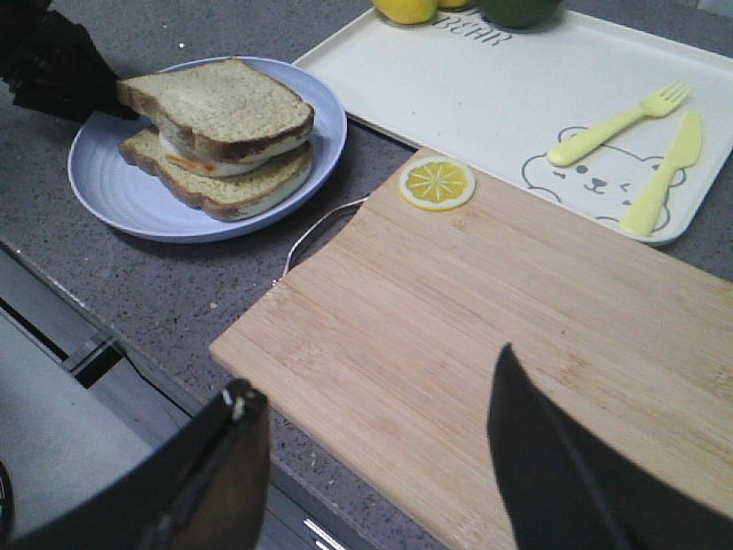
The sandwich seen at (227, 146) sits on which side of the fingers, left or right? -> For the sandwich seen at (227, 146), it's left.
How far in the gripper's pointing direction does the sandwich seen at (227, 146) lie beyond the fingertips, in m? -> Roughly 0.308 meters.
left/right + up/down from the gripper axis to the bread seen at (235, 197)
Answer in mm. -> Go 102 millimeters left and 34 millimeters down.
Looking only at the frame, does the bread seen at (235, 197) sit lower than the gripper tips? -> No.
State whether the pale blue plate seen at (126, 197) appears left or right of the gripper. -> Hmm, left.
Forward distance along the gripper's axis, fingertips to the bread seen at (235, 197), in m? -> 0.319 meters.
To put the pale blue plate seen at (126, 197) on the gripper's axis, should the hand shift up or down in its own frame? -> Go down.
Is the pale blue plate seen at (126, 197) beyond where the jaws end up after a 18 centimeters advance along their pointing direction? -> Yes.
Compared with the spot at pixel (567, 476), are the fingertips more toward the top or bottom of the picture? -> The fingertips are nearer the top of the picture than the spot at pixel (567, 476).
